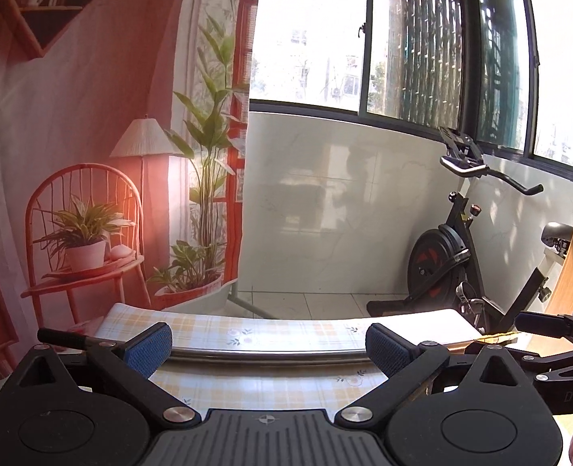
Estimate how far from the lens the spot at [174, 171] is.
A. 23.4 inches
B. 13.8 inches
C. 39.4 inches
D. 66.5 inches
C. 39.4 inches
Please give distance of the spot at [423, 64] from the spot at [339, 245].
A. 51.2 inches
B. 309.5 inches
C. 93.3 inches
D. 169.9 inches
A. 51.2 inches
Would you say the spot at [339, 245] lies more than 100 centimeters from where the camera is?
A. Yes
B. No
A. Yes
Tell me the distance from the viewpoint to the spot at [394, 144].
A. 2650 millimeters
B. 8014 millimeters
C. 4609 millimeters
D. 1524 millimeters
D. 1524 millimeters
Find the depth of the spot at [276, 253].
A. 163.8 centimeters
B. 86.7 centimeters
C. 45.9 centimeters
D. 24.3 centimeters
A. 163.8 centimeters
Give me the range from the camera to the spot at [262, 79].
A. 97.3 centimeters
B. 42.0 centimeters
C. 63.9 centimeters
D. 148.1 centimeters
D. 148.1 centimeters
